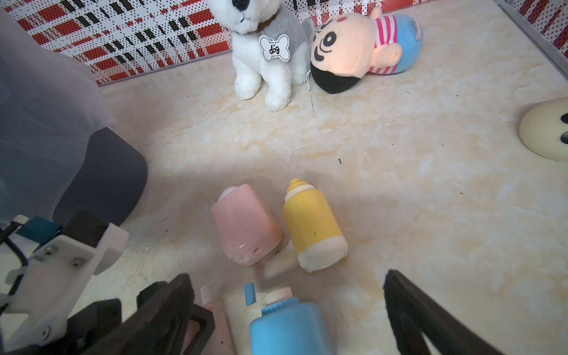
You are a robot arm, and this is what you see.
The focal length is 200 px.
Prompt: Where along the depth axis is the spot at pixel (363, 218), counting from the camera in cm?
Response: About 25.4 centimeters

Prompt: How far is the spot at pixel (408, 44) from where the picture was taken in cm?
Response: About 29.3 centimeters

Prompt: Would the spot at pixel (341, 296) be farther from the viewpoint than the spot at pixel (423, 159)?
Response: No

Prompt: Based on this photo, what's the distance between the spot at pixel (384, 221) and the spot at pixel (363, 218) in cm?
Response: About 2.4 centimeters

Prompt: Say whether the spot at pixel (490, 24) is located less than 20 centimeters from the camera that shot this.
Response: No

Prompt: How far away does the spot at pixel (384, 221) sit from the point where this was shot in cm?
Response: About 24.6 centimeters

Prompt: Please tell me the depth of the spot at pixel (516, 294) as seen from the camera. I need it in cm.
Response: About 18.8 centimeters

